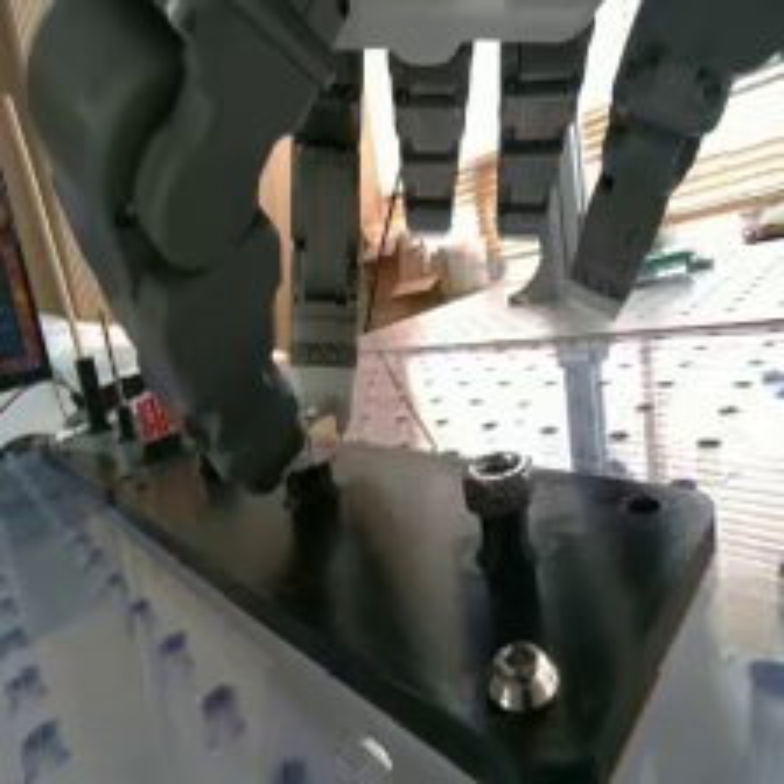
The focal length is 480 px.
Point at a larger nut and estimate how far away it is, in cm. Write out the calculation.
Pixel: (495, 484)
Edges: (463, 484), (530, 484)
Apparent size = 530 - 463 = 67 px
Actual size ≈ 1.2 cm
Distance from the camera = focal length * actual size / apparent size = 480 * 1.2 / 67 = 8.6 cm
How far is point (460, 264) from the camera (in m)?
3.145
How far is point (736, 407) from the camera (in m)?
0.148
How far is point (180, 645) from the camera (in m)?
0.103
